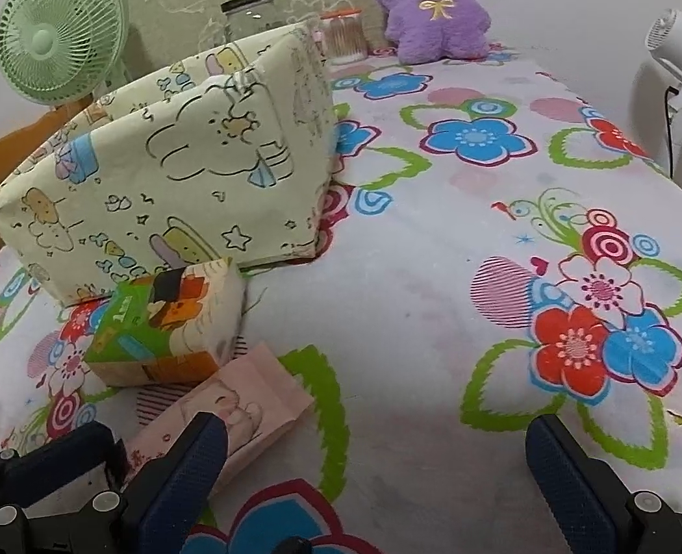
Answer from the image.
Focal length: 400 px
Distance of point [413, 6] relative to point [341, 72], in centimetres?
13.0
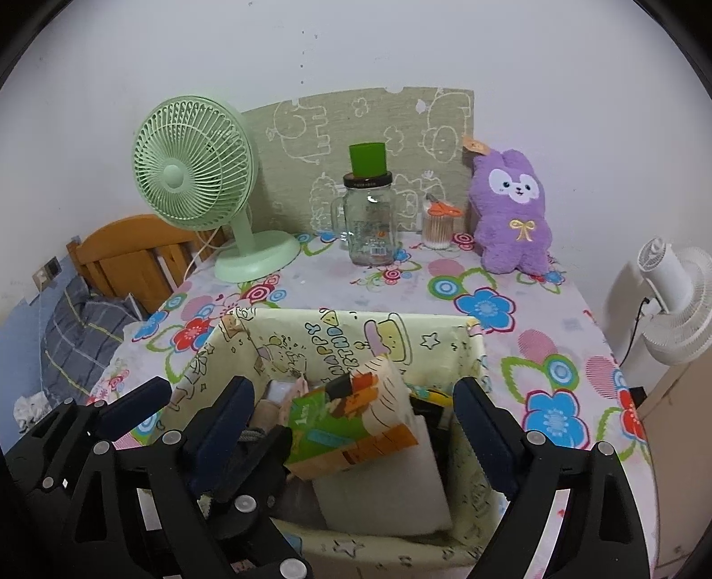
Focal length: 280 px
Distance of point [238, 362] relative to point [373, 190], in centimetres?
28.2
